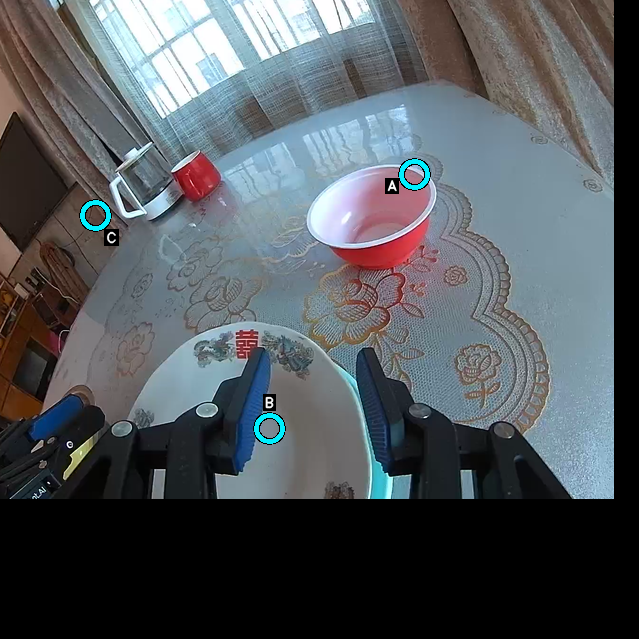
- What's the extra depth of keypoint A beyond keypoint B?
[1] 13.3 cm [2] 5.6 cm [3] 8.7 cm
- [3]
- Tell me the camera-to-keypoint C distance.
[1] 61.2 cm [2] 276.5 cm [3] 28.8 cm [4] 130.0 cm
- [4]
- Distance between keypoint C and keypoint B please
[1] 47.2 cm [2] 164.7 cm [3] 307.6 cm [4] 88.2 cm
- [2]
